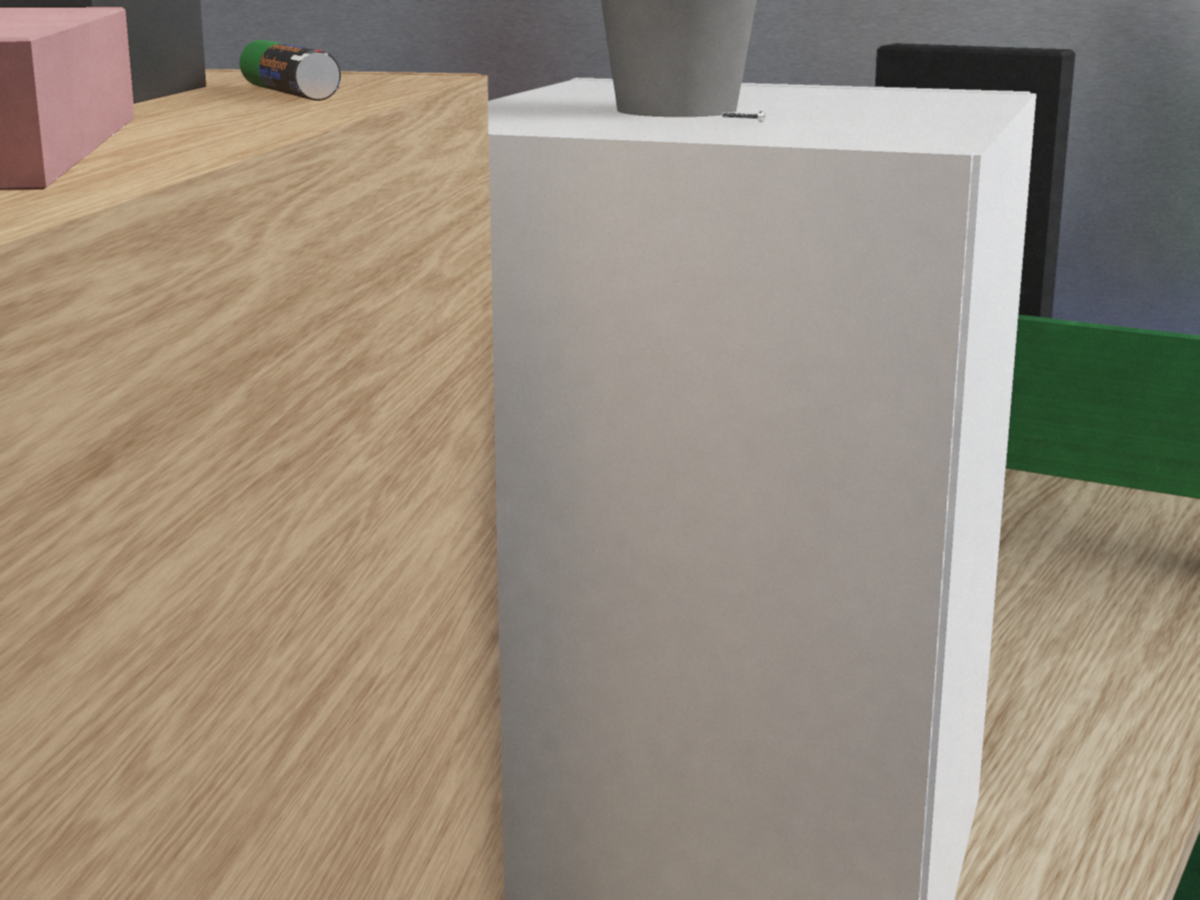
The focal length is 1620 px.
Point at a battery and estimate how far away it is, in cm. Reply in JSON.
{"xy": [290, 69], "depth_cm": 59.2}
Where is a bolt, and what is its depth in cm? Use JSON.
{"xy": [745, 116], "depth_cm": 81.4}
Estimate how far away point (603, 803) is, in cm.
85.1
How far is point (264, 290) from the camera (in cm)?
46.5
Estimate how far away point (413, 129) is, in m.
0.60
